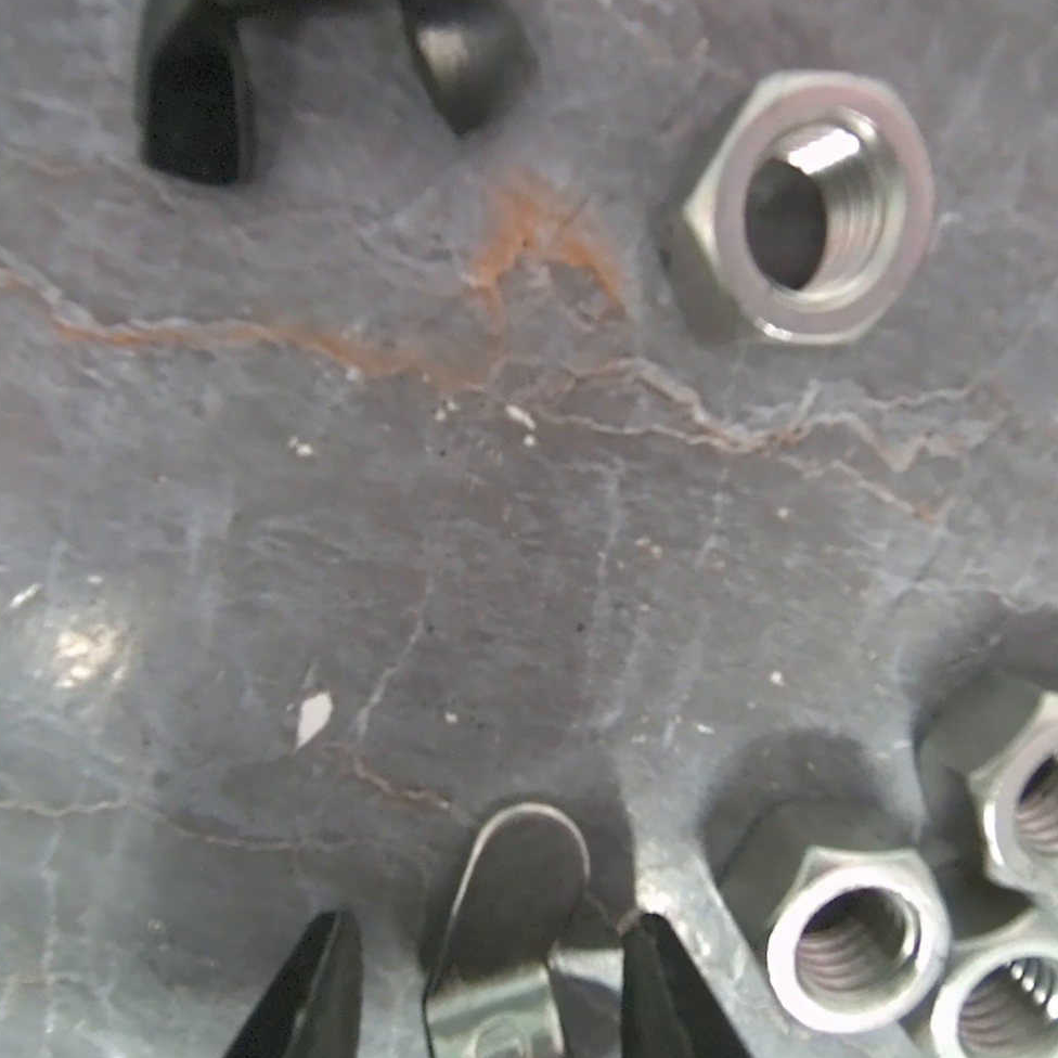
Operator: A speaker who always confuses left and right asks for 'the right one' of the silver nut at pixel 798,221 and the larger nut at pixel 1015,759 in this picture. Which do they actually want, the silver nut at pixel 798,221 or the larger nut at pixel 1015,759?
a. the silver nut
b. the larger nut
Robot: a
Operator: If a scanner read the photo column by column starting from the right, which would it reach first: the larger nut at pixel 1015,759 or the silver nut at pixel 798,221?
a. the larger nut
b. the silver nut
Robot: a
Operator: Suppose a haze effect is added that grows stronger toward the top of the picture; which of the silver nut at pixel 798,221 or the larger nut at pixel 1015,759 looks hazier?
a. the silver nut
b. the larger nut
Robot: a
